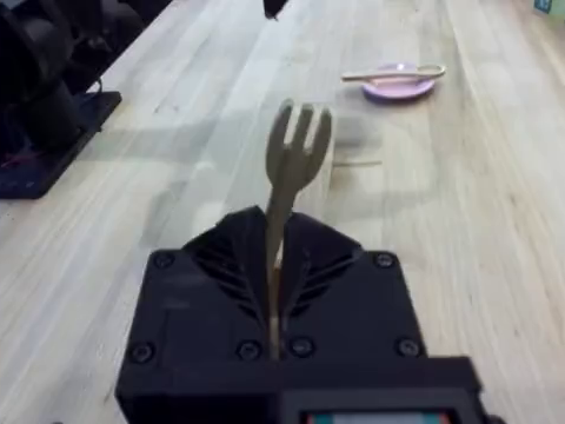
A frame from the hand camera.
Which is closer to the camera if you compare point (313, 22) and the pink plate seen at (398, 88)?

the pink plate seen at (398, 88)

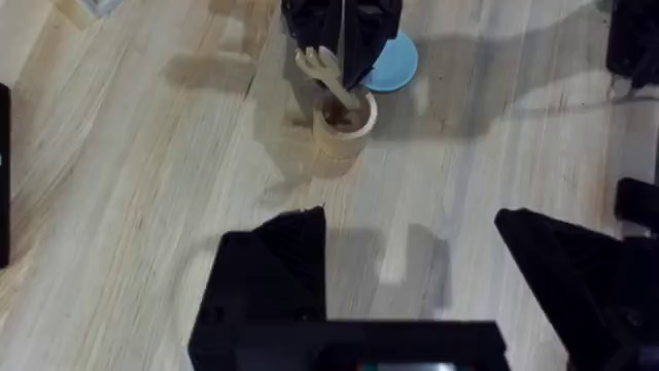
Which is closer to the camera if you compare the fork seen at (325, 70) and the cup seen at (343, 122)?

the fork

